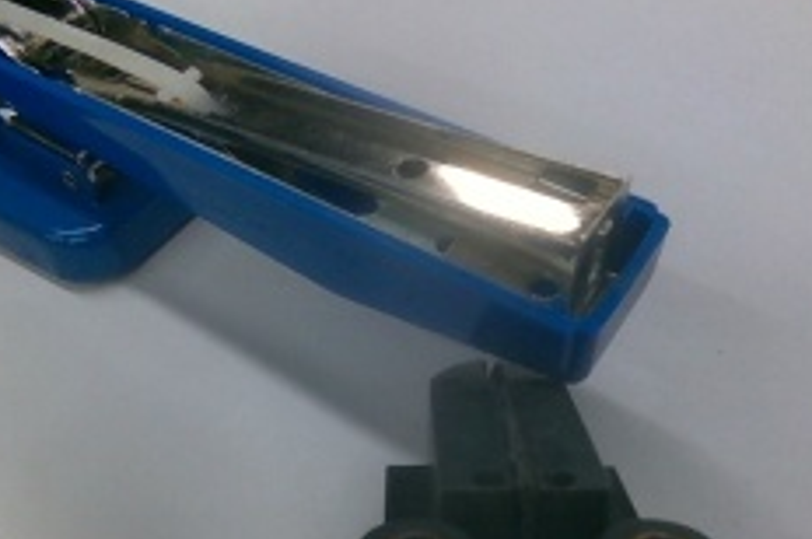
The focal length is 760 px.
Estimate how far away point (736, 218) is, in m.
0.148
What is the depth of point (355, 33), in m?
0.179
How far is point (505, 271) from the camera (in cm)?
9.3
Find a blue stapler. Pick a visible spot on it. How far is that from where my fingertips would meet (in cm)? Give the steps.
Where the fingertips would meet: at (482, 421), depth ≈ 11.2 cm
Blue stapler: at (75, 124), depth ≈ 12.1 cm
Forward = object depth − fingertip depth = 12.1 − 11.2 = 0.9 cm
Right of the fingertips ≈ -6.4 cm
Down from the fingertips ≈ -4.7 cm
Distance = √(forward² + right² + down²) = √(0.9² + (-6.4)² + (-4.7)²) = 8.0 cm
